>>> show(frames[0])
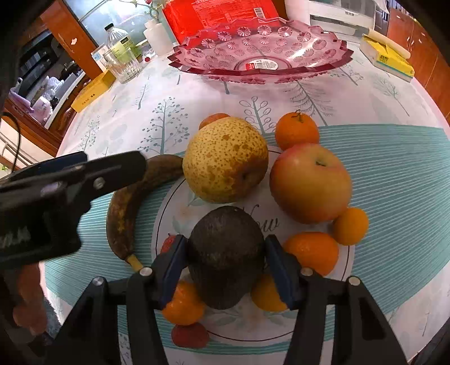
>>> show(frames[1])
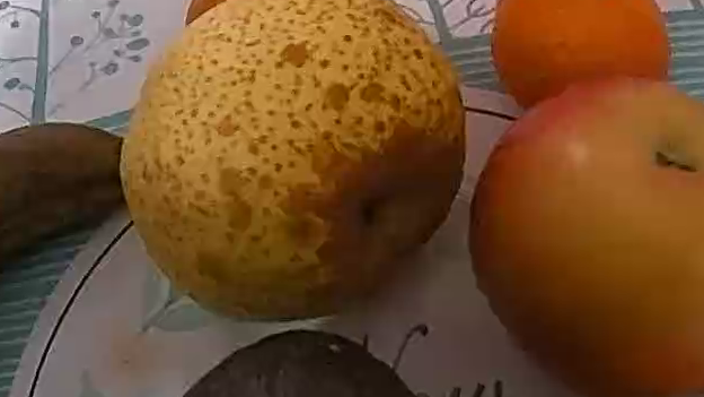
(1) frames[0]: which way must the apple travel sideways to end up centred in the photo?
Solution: left
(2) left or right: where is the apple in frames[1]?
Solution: right
